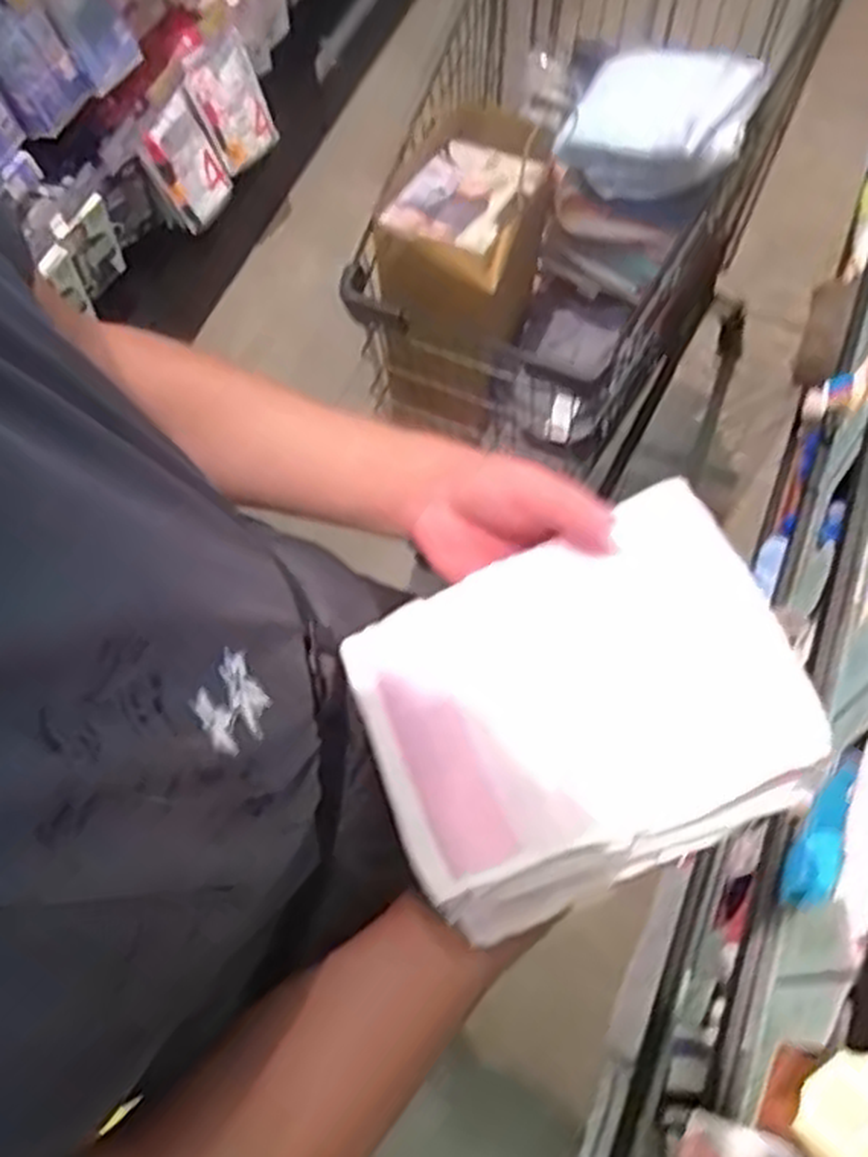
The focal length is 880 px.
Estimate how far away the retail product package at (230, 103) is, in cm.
167.8
